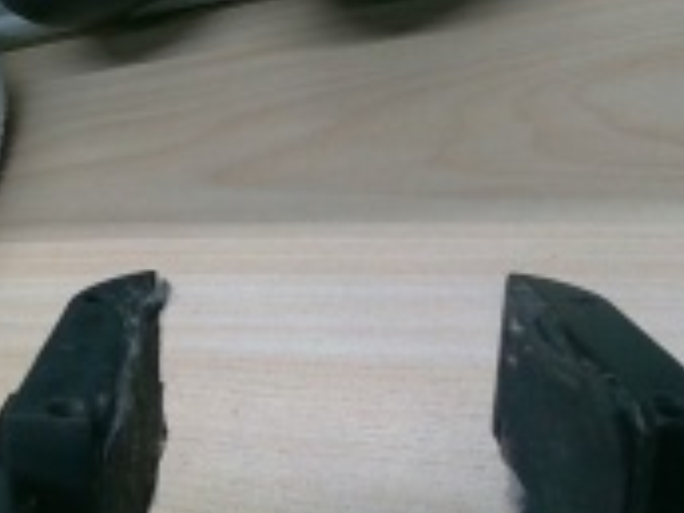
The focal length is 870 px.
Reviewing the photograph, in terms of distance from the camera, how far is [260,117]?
230 mm

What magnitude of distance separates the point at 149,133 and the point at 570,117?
4.53 inches

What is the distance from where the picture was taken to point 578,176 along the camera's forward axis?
0.587ft

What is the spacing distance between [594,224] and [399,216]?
0.04m

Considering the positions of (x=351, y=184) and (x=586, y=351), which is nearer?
(x=586, y=351)

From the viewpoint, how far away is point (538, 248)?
17.0cm

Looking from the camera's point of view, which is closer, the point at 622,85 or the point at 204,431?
the point at 204,431

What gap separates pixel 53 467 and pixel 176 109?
18.7 cm

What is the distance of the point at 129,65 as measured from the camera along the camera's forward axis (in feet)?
0.89

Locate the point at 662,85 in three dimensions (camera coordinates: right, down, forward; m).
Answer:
(0.066, -0.036, 0.189)

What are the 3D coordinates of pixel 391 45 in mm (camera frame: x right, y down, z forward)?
(12, -55, 230)

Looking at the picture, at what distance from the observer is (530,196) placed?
0.590 ft

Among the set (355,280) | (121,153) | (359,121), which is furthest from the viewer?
(121,153)

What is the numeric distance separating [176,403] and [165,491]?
1.9cm

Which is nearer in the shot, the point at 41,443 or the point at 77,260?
the point at 41,443

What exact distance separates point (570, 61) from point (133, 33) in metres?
0.15

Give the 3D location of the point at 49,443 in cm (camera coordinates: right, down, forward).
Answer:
(-2.4, 1.6, 7.0)

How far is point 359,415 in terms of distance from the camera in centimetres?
15.7

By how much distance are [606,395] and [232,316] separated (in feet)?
0.38

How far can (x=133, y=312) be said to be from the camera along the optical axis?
9.2 cm

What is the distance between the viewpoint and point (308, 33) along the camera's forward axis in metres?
0.25

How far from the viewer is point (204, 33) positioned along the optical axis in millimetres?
268

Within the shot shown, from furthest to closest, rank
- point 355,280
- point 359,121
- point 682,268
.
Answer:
point 359,121
point 355,280
point 682,268
